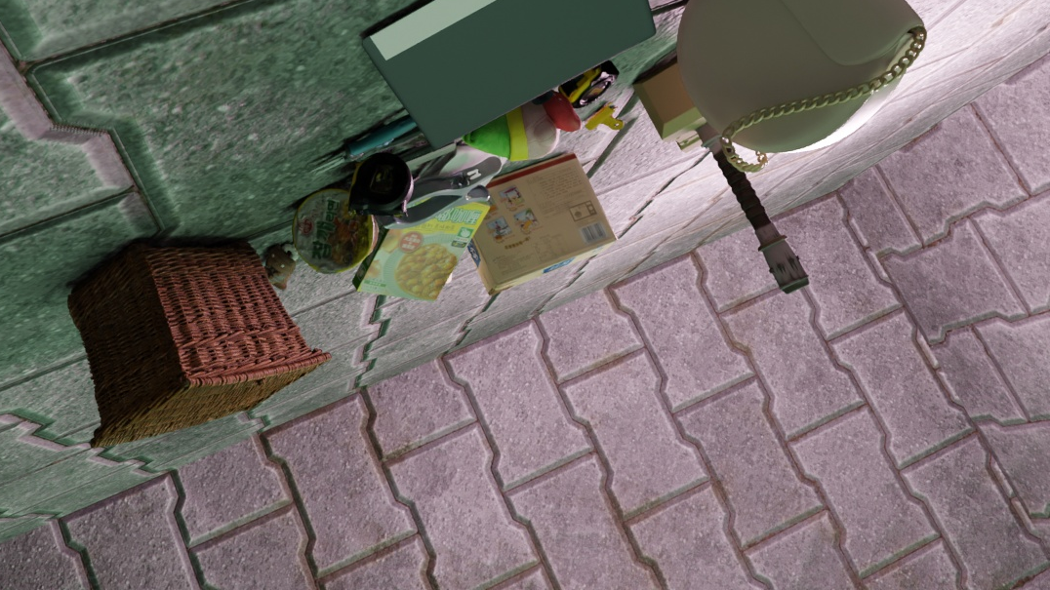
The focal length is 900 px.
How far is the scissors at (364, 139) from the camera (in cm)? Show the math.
Opposite edges: (310, 169), (415, 122)
Actual size across the view ≈ 12.2 cm
Size in the image = √((415 - 310)² + (169 - 122)²) = 115 px
Distance = focal length · actual size / size in the image = 900 · 12.2 / 115 = 95.5 cm
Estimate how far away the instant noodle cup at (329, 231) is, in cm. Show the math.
Opposite edges: (334, 188), (334, 273)
Actual size across the view ≈ 10.4 cm
Size in the image = 273 - 188 = 85 px
Distance = focal length · actual size / size in the image = 900 · 10.4 / 85 = 110.1 cm
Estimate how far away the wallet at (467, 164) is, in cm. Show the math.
Opposite edges: (416, 182), (507, 160)
Actual size across the view ≈ 11.9 cm
Size in the image = √((507 - 416)² + (182 - 160)²) = 94 px
Distance = focal length · actual size / size in the image = 900 · 11.9 / 94 = 113.9 cm
